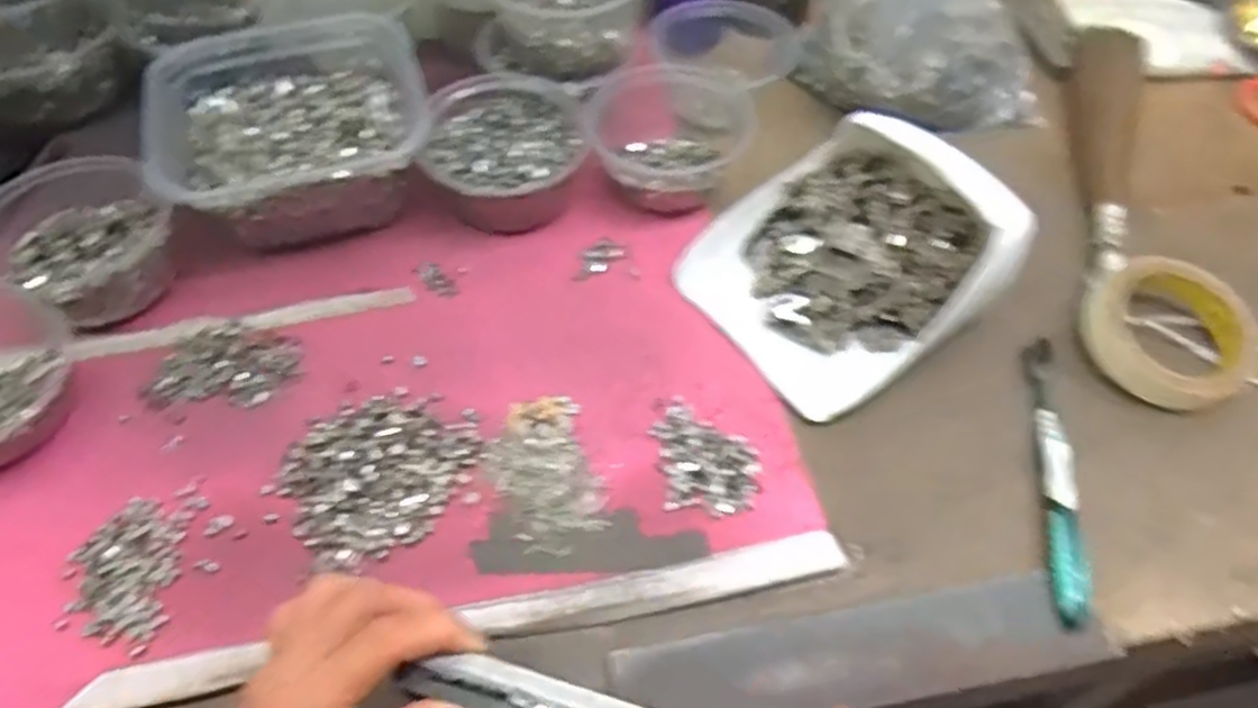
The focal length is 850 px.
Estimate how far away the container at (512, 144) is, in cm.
59.3
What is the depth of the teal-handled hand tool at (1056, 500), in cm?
47.3
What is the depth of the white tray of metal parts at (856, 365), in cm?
52.6
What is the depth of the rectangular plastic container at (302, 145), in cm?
59.8
